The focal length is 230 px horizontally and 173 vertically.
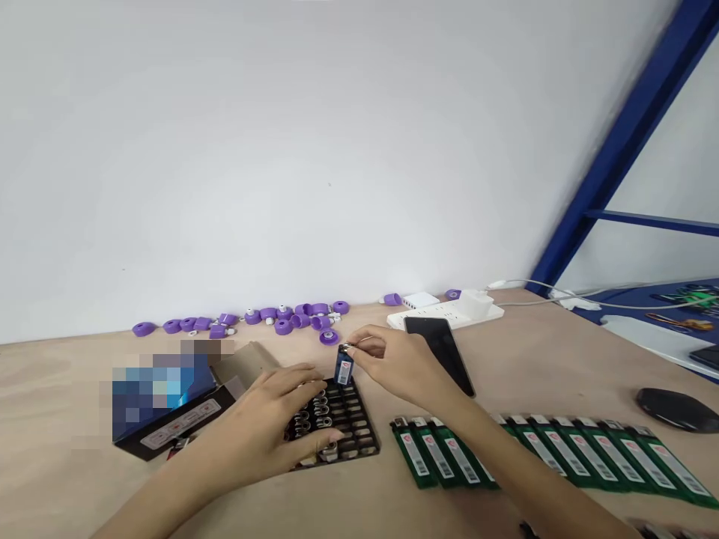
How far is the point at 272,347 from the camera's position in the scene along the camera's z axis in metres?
0.448

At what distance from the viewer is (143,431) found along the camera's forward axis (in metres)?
0.232

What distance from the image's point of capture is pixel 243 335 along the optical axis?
46.9cm

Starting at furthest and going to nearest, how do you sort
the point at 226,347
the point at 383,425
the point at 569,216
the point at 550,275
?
the point at 550,275, the point at 569,216, the point at 226,347, the point at 383,425

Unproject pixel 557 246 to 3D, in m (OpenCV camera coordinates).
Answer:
(0.415, -0.067, 0.595)

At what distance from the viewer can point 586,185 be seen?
0.511 m

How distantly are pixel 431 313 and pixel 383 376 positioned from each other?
316 mm

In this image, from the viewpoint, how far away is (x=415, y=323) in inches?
18.68

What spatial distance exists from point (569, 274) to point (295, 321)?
729mm

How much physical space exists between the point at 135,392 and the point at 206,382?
3.50 inches

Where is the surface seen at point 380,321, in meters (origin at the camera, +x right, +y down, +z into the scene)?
(0.044, 0.156, 0.556)

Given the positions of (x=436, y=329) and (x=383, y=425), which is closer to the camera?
(x=383, y=425)

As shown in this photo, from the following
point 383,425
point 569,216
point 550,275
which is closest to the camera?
point 383,425

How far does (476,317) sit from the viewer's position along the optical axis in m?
0.513

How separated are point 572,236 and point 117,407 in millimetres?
867

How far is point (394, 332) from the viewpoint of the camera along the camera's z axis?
26.9 centimetres

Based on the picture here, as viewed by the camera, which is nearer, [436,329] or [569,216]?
[436,329]

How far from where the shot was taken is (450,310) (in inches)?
21.31

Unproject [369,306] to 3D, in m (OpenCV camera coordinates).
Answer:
(0.021, 0.123, 0.598)

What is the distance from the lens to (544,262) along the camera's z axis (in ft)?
2.071

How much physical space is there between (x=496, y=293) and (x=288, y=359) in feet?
1.781

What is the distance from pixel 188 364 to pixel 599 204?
0.840 metres

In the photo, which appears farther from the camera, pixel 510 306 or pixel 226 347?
pixel 510 306
